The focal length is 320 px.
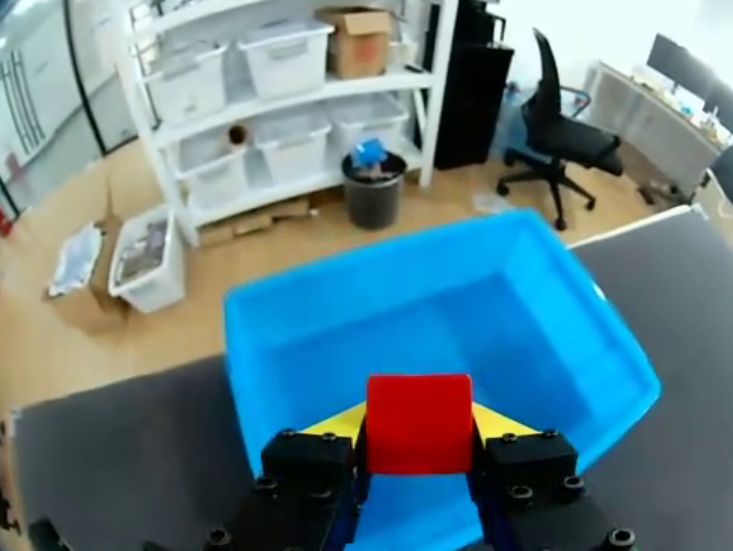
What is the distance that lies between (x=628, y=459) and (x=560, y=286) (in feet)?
0.522

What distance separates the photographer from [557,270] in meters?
0.198

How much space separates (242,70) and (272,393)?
125.8 centimetres

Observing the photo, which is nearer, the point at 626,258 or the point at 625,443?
the point at 625,443

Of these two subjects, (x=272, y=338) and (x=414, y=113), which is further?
(x=414, y=113)

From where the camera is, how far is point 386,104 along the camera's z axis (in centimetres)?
128.6

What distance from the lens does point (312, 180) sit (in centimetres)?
126.1

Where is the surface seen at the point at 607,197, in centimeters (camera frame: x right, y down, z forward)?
(144.9, -50.7, 150.1)

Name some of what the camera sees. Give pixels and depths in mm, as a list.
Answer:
- red cube (420, 424): 94 mm
- blue plastic box (582, 314): 181 mm

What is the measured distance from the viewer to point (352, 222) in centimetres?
135.1

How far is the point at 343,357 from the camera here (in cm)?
22.2

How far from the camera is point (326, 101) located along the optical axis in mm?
1264

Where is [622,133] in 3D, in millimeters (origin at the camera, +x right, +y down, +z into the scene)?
(2239, -1345, 1975)

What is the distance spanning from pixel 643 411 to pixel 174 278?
4.398 feet

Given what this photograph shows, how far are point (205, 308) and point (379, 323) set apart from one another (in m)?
1.102

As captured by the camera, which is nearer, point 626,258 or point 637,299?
point 637,299

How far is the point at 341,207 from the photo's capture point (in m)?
1.426

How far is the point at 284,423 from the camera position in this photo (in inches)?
7.37
